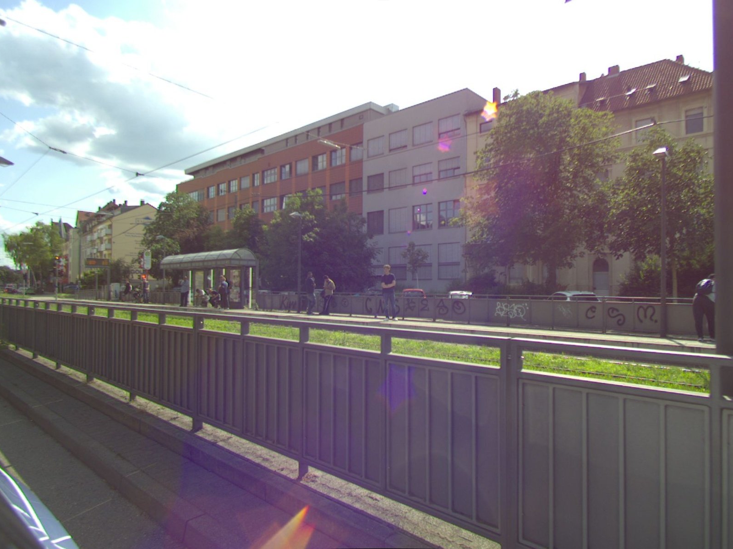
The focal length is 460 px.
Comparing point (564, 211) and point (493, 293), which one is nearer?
point (564, 211)

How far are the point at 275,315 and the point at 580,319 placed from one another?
12.7 metres

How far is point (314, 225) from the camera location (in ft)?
132

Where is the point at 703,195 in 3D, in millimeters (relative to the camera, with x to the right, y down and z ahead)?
(12939, -2944, 16979)

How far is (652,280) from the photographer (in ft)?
73.9

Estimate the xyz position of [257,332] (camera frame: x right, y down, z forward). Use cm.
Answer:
(-379, 196, 1614)

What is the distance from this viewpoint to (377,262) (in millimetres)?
44540

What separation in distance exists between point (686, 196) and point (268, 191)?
57.3 metres

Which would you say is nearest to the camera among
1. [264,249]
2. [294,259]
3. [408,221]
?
[294,259]

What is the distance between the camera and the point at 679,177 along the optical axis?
17755 millimetres

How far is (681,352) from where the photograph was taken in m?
8.90

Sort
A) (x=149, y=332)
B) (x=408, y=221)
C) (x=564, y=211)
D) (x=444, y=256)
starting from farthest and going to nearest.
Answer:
(x=408, y=221) > (x=444, y=256) > (x=564, y=211) > (x=149, y=332)

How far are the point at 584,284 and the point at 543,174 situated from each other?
586 inches

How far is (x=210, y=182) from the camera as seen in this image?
80157 mm

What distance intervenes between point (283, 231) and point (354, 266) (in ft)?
27.1

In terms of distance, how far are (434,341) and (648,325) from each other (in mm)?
5557

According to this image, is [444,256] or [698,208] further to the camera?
[444,256]

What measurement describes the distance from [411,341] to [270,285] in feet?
101

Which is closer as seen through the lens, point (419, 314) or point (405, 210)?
point (419, 314)

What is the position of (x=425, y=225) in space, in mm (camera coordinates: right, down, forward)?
(6238, -5025, 47925)

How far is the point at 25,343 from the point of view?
8164mm

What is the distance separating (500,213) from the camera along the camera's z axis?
2519cm

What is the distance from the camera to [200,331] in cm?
1673
